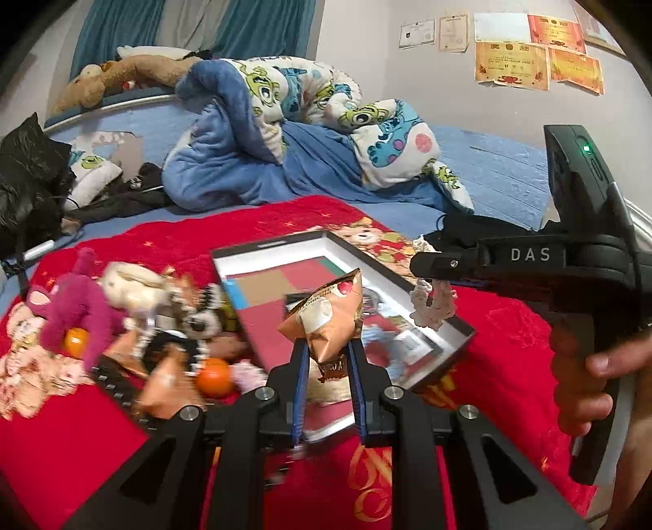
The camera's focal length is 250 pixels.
From the viewpoint, the spot at pixel (242,204) is farther than the spot at pixel (194,224) by approximately 223 millimetres.
The depth at the spot at pixel (444,245) is 551 millimetres.
The spot at pixel (419,403) sits 73 millimetres from the camera.
The distance from the camera to the spot at pixel (355,112) comes out to 862 millimetres.
